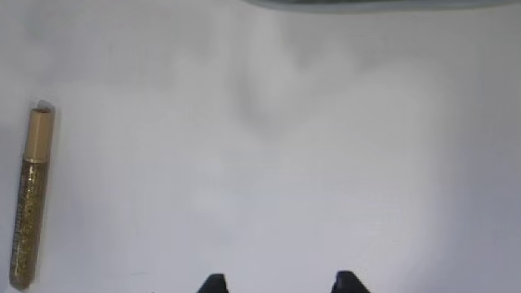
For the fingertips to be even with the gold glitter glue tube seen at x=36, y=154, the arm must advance 17.9 centimetres.
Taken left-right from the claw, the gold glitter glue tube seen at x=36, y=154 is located 14.9 centimetres to the left.
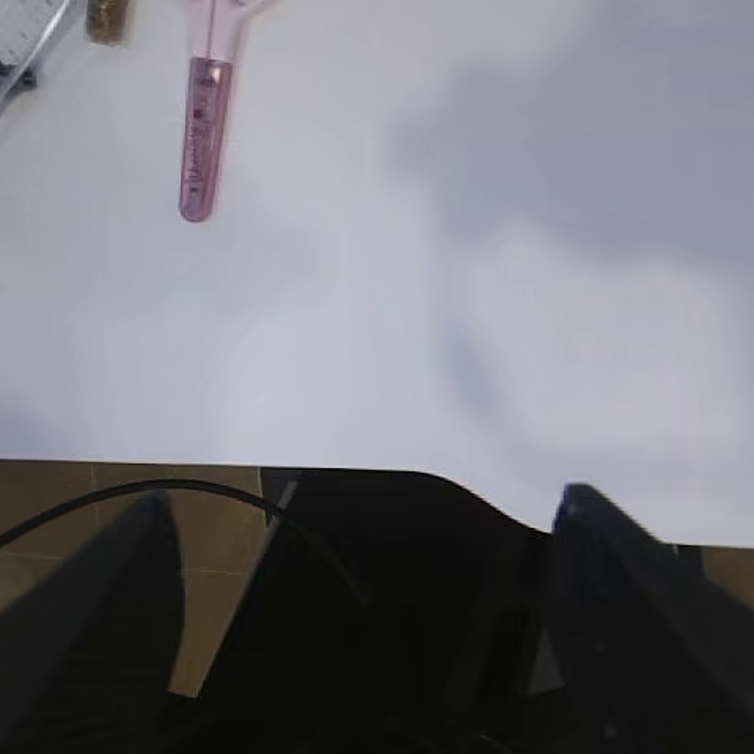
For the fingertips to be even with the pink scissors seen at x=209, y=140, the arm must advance 24.1 centimetres.
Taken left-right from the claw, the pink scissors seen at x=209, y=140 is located 6.0 centimetres to the left.
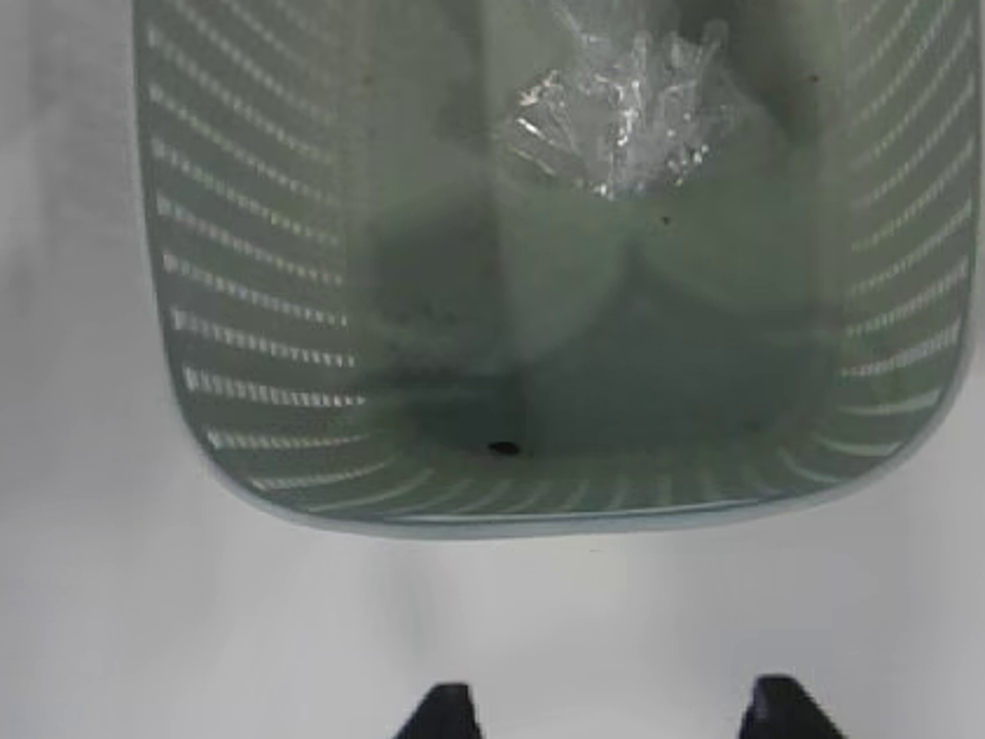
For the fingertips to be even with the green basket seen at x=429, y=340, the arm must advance 18.8 centimetres.
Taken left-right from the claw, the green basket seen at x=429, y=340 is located 4.2 centimetres to the left.
